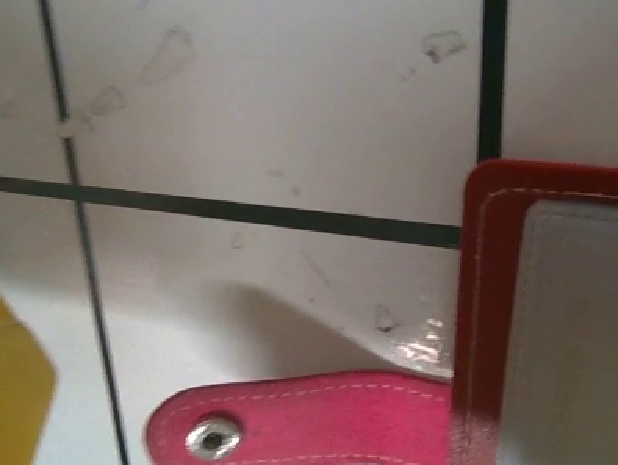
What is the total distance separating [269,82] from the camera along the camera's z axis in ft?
0.375

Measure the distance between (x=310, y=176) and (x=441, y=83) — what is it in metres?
0.030

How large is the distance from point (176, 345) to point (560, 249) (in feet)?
0.310

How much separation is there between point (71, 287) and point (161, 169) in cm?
5.0

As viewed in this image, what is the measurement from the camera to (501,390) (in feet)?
0.318

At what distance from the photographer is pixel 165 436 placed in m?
0.120

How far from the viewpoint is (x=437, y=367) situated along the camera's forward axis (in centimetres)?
10.9

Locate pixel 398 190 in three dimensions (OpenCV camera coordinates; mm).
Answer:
(15, -7, 105)

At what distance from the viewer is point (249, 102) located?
0.387 ft

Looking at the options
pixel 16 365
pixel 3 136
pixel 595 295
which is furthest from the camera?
pixel 3 136

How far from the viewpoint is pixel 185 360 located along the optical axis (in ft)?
0.482

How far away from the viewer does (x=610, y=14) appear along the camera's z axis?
0.267ft

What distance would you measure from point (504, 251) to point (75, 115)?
10.2 cm

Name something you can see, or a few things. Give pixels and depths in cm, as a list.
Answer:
- open red card holder [485,291]: 9.6 cm

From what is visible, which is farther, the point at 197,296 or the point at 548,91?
the point at 197,296

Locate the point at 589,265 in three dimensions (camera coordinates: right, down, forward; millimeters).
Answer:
(39, 5, 84)

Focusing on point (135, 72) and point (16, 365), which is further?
point (135, 72)

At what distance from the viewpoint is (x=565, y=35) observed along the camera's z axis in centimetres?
8.5
